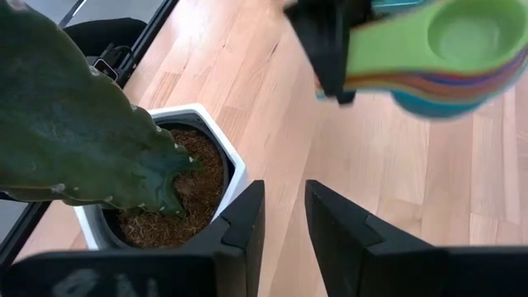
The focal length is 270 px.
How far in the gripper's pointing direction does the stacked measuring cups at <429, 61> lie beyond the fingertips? 8.9 cm
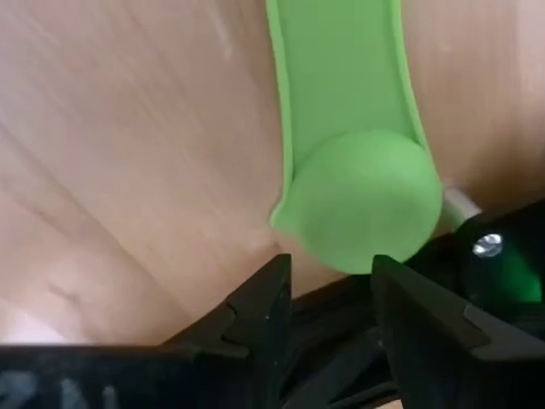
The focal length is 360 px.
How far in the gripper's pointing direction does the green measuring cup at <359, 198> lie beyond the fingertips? 1.7 cm
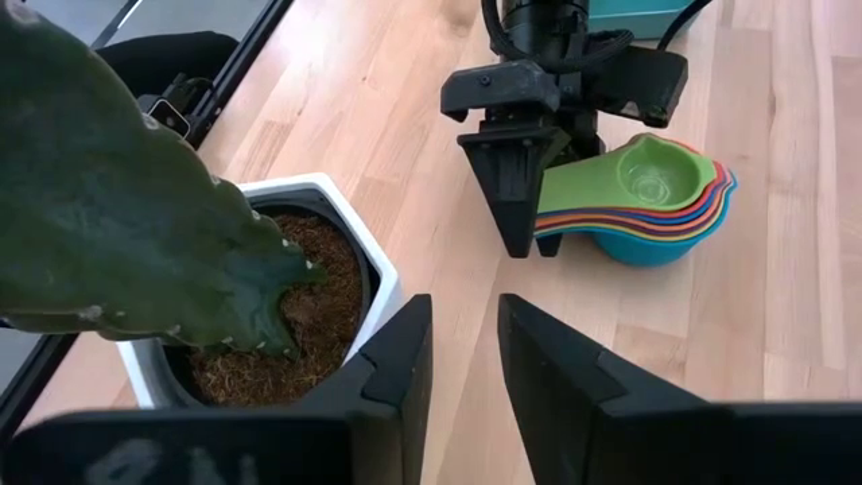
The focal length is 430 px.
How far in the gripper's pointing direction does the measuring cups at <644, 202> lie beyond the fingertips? 16.9 cm
